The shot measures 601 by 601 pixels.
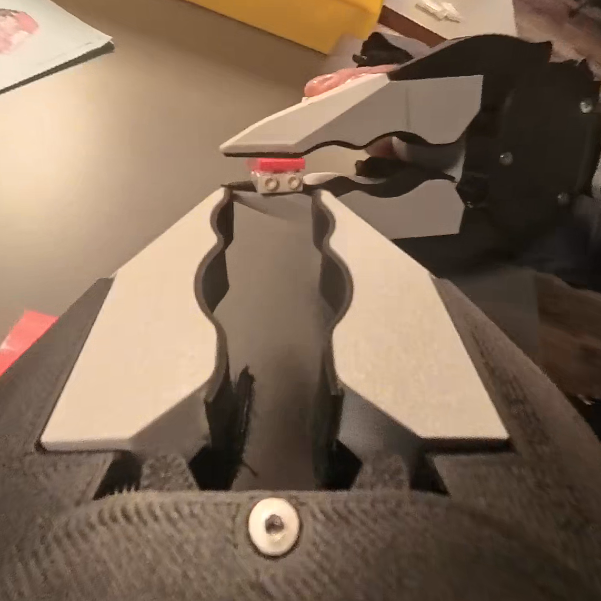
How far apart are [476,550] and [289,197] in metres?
0.119

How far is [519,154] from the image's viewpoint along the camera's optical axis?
0.173m

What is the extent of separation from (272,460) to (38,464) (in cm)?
12.6

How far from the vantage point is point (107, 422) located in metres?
0.068

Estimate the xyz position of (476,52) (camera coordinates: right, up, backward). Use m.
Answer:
(0.065, 0.093, -0.148)

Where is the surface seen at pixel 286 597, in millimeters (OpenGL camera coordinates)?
(-2, -30, -50)

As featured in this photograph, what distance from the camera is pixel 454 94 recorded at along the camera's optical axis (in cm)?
15.2

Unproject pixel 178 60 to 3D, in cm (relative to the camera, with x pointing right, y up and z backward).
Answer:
(-8.6, 17.1, -27.2)

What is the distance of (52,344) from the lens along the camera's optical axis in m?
0.078

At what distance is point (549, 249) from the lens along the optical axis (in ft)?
0.913

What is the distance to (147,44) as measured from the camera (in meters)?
0.266

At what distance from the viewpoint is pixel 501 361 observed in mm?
80

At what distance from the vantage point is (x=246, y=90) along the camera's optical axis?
0.283 m

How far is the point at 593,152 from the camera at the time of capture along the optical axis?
0.602 feet
